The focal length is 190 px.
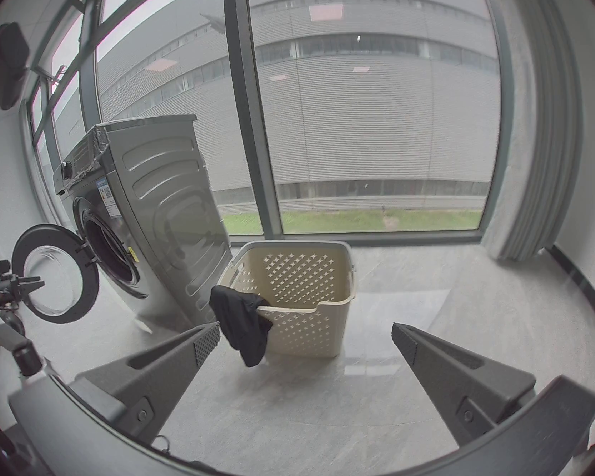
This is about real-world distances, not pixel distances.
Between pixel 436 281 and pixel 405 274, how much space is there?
169 millimetres

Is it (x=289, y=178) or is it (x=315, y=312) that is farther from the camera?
(x=289, y=178)

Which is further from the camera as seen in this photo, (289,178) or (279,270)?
(289,178)

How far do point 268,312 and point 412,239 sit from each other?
1.02 m

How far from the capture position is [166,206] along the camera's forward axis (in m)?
0.49

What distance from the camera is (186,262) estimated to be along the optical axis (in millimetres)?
578

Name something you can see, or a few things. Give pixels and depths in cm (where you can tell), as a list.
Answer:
- limp black garment [239, 318]: 43.4 cm
- cream plastic laundry basket [300, 279]: 71.0 cm
- pale curtain [536, 173]
- grey metal front-loading washing machine [158, 194]: 46.0 cm

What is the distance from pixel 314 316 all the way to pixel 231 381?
440mm

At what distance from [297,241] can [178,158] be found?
496 mm

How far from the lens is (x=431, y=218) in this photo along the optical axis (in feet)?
3.39

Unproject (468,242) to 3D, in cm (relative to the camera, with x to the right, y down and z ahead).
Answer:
(116.8, 4.2, 98.2)

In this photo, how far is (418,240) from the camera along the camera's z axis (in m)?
1.05

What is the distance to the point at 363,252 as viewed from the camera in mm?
1079

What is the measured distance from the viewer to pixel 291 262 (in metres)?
0.67

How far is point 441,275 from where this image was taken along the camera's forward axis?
81.2 cm

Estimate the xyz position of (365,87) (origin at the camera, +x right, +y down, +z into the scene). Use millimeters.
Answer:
(329, -729, 706)

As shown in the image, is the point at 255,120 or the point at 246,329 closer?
the point at 246,329

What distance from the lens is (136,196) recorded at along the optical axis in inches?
15.34
